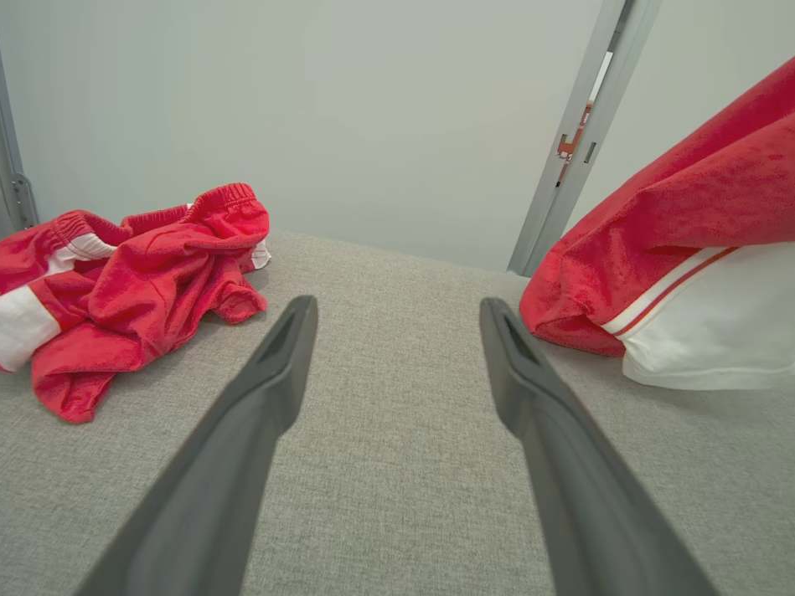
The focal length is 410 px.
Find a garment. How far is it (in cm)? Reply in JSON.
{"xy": [89, 294], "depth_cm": 24.6}
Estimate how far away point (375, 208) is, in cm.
75.9
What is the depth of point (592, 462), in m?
0.063
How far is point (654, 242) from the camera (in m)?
0.282
